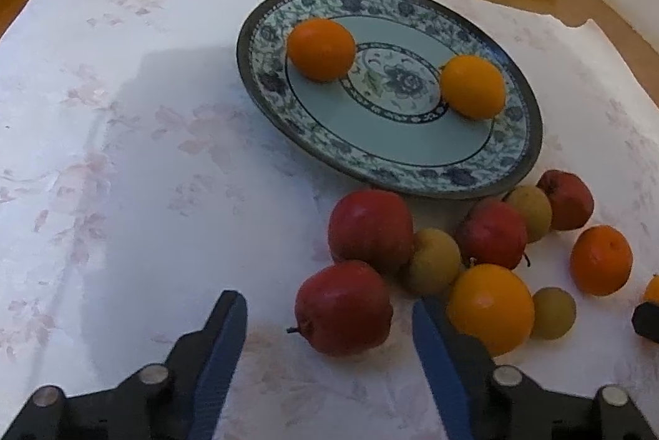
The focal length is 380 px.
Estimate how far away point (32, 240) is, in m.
0.126
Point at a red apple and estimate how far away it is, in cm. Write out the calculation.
Position in the image: (344, 304)
Edge pixels: (296, 320), (389, 298)
Size in pixels = √((389 - 296)² + (320 - 298)²) = 96 px
Physical size ≈ 3.1 cm
Depth = focal length × physical size / size in pixels = 380 × 3.1 / 96 = 12.3 cm
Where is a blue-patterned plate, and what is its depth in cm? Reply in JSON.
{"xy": [382, 125], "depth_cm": 18.6}
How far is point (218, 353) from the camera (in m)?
0.087
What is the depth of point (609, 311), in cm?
16.1
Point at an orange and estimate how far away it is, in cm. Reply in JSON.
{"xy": [319, 47], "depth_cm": 17.2}
